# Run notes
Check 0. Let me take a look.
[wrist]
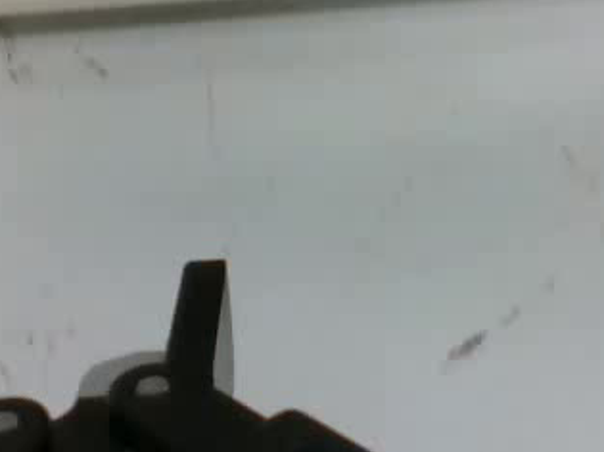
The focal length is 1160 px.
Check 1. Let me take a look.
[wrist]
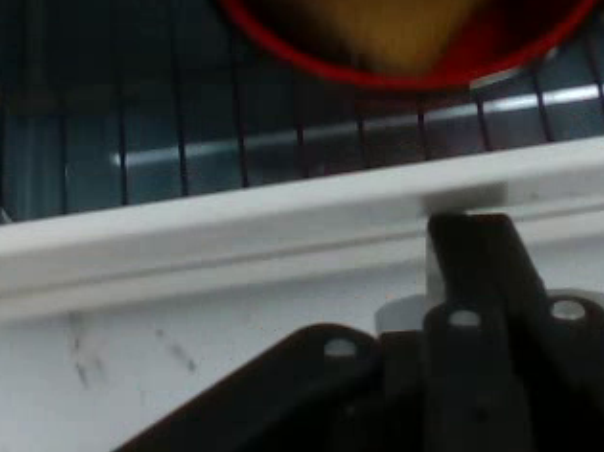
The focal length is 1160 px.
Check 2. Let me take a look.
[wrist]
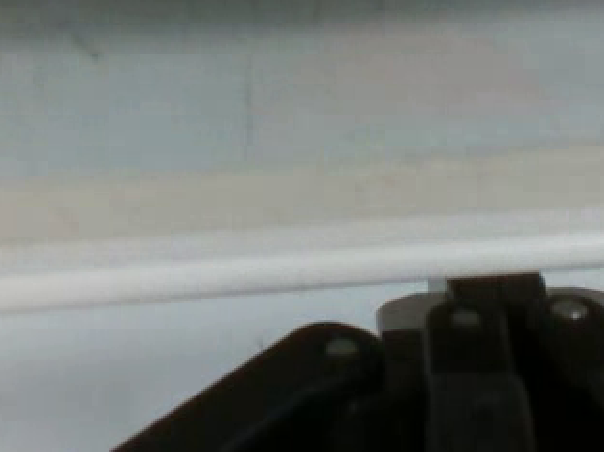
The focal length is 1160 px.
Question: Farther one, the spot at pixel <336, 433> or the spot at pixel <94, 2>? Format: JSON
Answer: {"answer": "spot at pixel <94, 2>"}

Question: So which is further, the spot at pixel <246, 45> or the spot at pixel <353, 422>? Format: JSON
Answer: {"answer": "spot at pixel <246, 45>"}

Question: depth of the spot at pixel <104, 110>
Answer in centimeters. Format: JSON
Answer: {"answer_cm": 38.0}

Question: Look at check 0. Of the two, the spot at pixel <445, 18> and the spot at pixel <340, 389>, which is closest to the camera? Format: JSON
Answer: {"answer": "spot at pixel <340, 389>"}

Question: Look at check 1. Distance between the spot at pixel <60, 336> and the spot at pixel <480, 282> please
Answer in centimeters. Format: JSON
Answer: {"answer_cm": 33.6}

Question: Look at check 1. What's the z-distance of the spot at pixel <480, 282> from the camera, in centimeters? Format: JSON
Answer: {"answer_cm": 16.0}

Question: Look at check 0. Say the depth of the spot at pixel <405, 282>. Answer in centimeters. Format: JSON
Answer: {"answer_cm": 51.5}

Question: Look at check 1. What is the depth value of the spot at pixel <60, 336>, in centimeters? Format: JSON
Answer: {"answer_cm": 47.1}

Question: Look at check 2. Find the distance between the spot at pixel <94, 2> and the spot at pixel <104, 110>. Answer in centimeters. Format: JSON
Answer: {"answer_cm": 4.2}

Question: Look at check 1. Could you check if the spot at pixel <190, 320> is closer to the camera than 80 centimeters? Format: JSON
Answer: {"answer": true}

